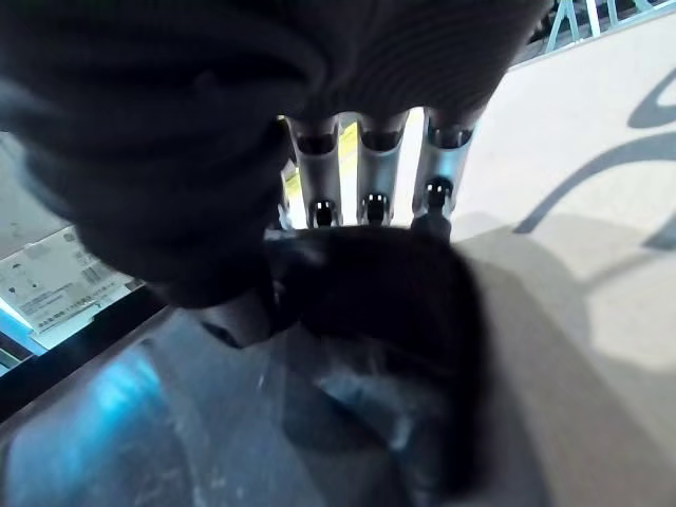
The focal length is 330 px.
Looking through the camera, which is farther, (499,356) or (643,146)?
(643,146)

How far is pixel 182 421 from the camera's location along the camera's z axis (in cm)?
13.5

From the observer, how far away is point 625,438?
82 mm

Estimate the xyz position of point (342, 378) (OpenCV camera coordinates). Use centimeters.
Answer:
(0.7, 3.4, 10.8)

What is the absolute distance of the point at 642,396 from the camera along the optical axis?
0.086 metres

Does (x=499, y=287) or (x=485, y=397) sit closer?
(x=485, y=397)

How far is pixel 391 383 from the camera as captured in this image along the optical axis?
0.326 feet

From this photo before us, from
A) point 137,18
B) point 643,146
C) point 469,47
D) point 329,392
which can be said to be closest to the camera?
point 137,18

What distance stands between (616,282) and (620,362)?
3.0 centimetres

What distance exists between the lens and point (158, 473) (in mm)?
129

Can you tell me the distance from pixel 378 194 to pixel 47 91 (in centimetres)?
10.5

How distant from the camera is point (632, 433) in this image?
3.23 inches

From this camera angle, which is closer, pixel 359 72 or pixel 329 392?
pixel 359 72

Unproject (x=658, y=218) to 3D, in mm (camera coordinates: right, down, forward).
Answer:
(119, -19, 117)

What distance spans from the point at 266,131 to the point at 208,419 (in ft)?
0.360

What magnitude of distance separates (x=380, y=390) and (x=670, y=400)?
7.1 centimetres

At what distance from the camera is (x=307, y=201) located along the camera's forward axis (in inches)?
5.14

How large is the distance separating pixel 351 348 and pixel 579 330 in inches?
2.81

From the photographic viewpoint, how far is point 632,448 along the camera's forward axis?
8.0 centimetres

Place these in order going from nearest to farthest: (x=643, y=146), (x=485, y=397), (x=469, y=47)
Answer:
1. (x=469, y=47)
2. (x=485, y=397)
3. (x=643, y=146)

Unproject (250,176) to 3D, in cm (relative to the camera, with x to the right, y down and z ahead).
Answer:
(-1.4, -1.9, 6.6)

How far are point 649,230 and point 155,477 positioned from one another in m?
0.200

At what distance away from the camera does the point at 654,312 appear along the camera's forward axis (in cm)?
9.8
